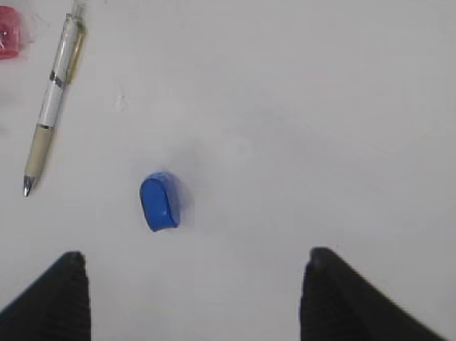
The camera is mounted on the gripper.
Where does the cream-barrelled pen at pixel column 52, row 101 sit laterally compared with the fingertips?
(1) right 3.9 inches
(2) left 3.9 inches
2
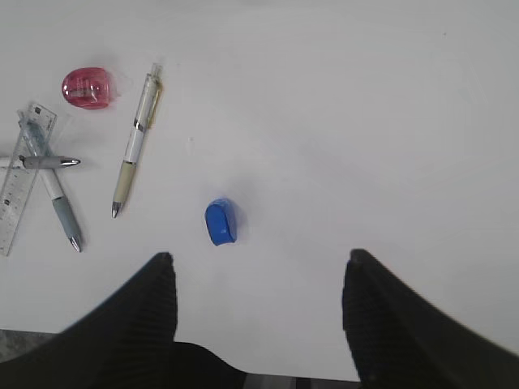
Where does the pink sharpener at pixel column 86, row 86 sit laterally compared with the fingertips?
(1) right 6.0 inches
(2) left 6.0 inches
2
